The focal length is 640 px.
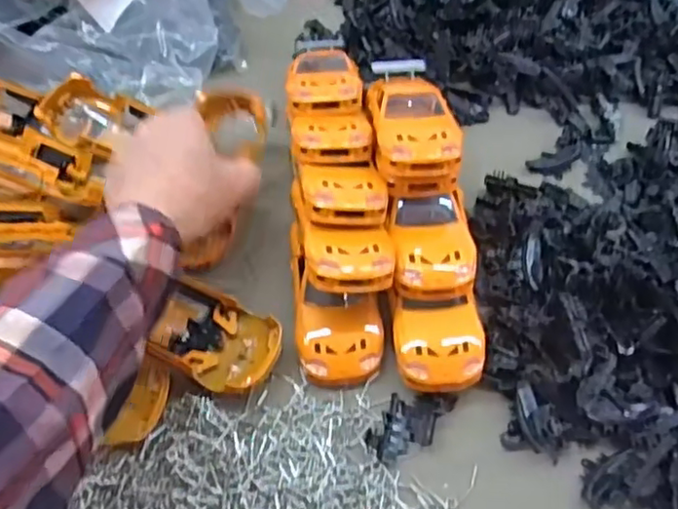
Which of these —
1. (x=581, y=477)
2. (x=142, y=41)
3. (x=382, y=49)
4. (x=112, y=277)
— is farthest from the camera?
(x=382, y=49)

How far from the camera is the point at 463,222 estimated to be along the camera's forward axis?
16.19 inches

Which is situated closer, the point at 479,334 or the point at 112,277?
the point at 112,277

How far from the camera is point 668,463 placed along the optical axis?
0.348 meters

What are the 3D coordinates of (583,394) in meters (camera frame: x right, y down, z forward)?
(0.138, 0.079, 0.356)

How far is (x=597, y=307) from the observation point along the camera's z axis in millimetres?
406

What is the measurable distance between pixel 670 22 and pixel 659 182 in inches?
6.70

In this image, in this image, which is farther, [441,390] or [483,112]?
[483,112]

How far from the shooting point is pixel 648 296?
39.4 centimetres

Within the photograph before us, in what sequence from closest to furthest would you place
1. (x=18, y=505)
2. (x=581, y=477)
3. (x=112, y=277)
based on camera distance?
1. (x=18, y=505)
2. (x=112, y=277)
3. (x=581, y=477)

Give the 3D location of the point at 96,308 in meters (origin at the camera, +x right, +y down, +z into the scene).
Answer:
(-0.110, 0.025, 0.291)

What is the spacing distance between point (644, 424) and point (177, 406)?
274mm

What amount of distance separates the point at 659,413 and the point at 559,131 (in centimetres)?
24.4

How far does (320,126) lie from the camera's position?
16.50 inches

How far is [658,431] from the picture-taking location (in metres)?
0.357

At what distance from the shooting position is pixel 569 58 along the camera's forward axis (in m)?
0.524

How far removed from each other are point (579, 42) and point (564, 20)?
0.088 ft

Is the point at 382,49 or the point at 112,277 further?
the point at 382,49

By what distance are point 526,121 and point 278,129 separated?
20.4cm

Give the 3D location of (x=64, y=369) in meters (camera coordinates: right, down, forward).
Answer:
(-0.119, 0.050, 0.279)

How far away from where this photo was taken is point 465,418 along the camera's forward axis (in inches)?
14.91

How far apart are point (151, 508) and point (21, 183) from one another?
0.244m

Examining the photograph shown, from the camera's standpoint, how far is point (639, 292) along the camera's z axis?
1.306 ft
